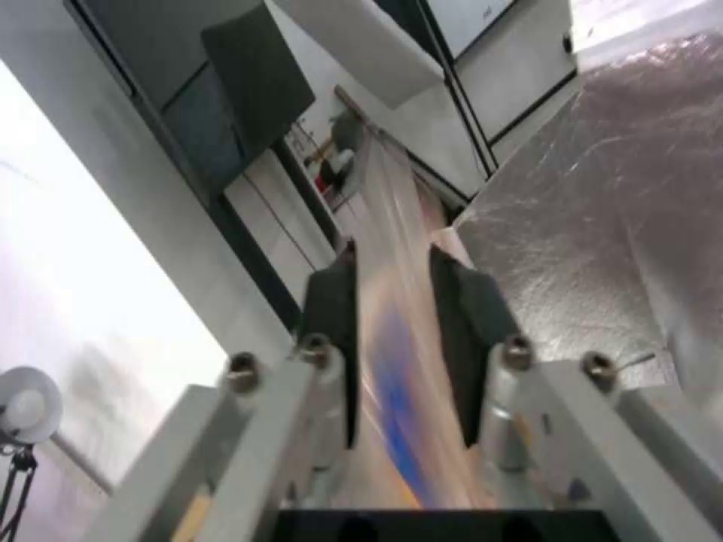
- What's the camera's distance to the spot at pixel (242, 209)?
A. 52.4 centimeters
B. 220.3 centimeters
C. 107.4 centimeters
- C
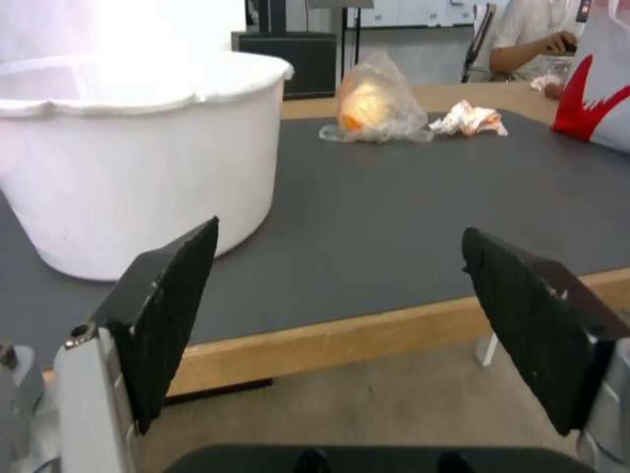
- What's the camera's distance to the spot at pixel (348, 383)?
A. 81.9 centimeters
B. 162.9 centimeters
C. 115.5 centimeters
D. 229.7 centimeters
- C
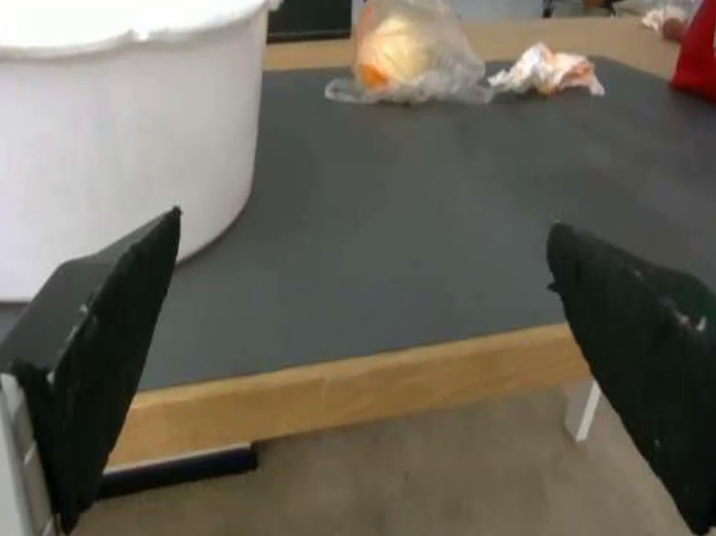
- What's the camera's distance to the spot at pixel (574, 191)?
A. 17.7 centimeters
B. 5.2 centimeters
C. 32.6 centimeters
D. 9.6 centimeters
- C
